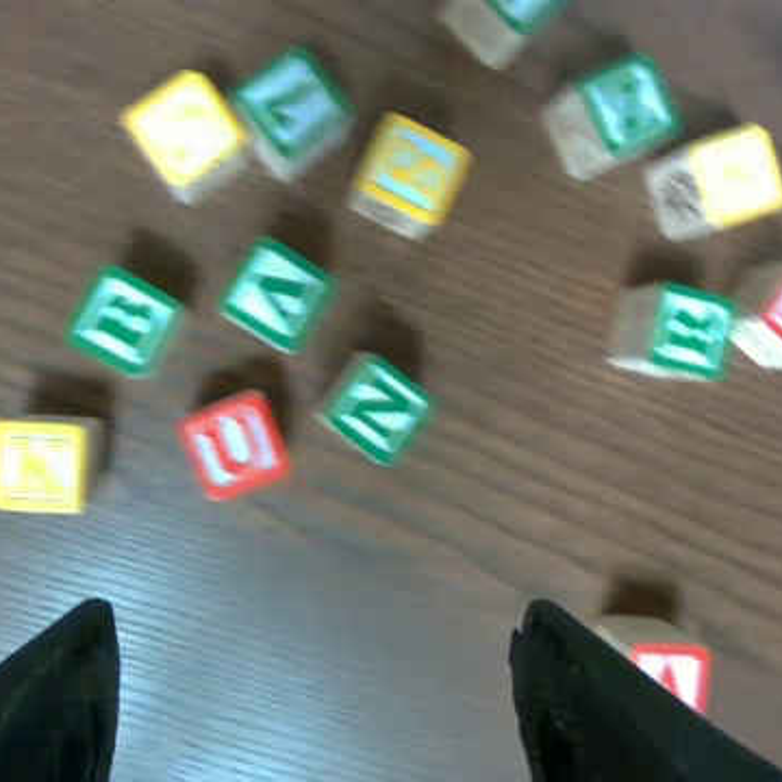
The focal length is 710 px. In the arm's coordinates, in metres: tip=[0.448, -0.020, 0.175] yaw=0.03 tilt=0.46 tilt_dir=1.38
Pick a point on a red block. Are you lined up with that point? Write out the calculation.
Red block: at (231, 437)
Where the gripper would land: (263, 483)
Offset right in the picture ≈ -0.012 m
Offset up in the picture ≈ 0.016 m
Picture right, in the arm's axes = (cos(yaw), sin(yaw)) = (cos(0.03), sin(0.03)) = (1.000, 0.030)
Picture up, in the arm's axes = (-sin(yaw), cos(yaw)) = (-0.030, 1.000)
Move = offset right × picture right + offset up × picture up = -0.012 × (1.000, 0.030) + 0.016 × (-0.030, 1.000) = (-0.012, 0.016) m
Goal = tip + move = (0.448, -0.020) + (-0.012, 0.016) = (0.436, -0.004) m
Length of the move = √((-0.012)² + 0.016²) = 0.02000 m
Lined up (within 0.02 m)? 0.02000 ≥ 0.02, so no
